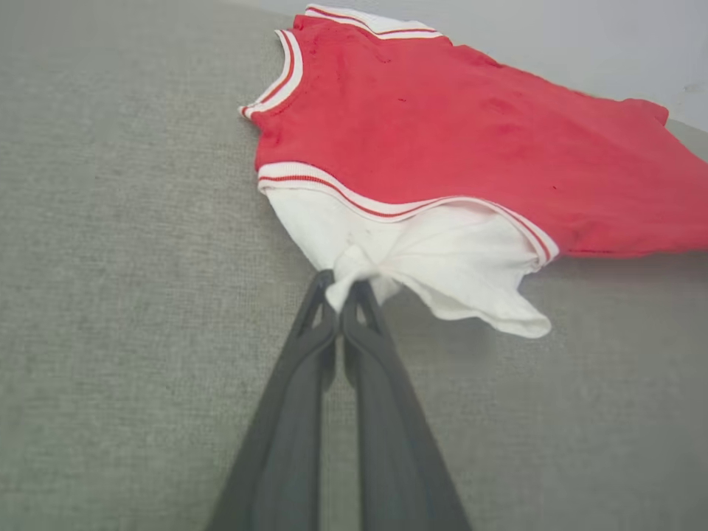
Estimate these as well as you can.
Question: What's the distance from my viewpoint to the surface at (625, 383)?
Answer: 19.6 cm, roughly.

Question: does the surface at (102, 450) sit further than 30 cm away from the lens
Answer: No.

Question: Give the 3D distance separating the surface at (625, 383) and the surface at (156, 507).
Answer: The distance is about 23.3 cm.

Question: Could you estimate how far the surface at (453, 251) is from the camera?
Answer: Roughly 17.0 cm.

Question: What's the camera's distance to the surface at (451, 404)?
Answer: It's roughly 16.9 cm from the lens.

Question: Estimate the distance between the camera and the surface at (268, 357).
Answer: Approximately 15.9 cm.

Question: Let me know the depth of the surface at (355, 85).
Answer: 27.7 cm, roughly.

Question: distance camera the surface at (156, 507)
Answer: Approximately 12.6 cm.

